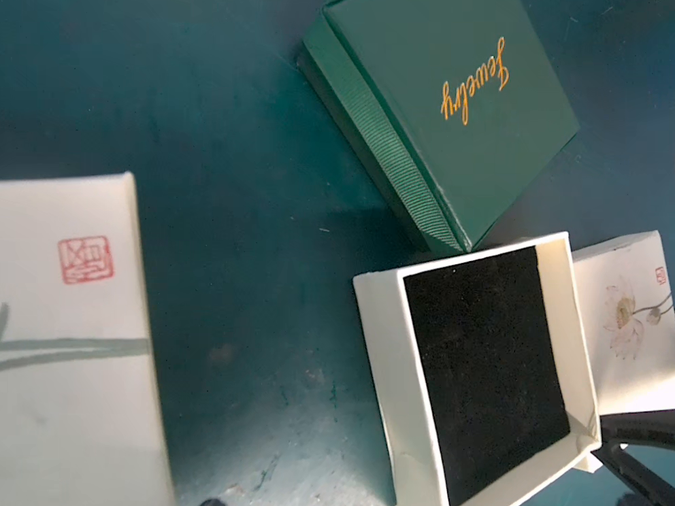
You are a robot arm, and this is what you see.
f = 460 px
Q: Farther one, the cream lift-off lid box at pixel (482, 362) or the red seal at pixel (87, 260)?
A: The cream lift-off lid box
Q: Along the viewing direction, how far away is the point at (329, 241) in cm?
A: 16.5 centimeters
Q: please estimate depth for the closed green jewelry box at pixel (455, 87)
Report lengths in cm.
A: 14.9 centimeters
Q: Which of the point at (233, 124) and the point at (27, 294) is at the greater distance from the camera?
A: The point at (233, 124)
